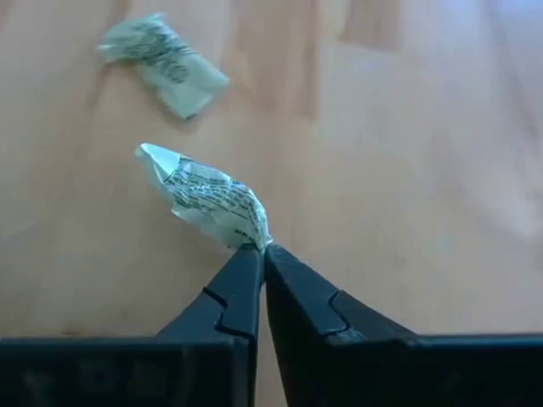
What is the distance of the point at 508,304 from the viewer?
0.461 ft

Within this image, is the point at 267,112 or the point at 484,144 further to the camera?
the point at 484,144

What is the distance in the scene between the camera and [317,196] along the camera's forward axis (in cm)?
13.9

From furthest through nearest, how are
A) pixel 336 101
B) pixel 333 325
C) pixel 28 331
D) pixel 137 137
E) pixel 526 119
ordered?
pixel 526 119 > pixel 336 101 > pixel 137 137 > pixel 28 331 > pixel 333 325

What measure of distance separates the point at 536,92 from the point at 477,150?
2.28 inches

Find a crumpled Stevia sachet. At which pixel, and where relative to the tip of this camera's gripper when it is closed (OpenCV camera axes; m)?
[204,196], offset (-0.020, -0.020, 0.004)

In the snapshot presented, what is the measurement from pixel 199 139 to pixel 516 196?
5.19 inches

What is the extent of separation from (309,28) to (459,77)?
76mm

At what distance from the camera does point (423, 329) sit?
129 millimetres

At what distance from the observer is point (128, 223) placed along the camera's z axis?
11.8 cm

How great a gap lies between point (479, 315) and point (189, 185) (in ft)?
0.36

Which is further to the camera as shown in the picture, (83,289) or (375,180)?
(375,180)

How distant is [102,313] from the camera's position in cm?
10.5

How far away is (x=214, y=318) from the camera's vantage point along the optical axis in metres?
0.06

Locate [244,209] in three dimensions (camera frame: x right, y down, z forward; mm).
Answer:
(-8, 2, 113)

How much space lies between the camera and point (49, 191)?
0.379 ft

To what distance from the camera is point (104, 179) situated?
122 millimetres

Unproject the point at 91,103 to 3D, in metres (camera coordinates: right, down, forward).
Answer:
(-0.068, -0.038, 0.132)
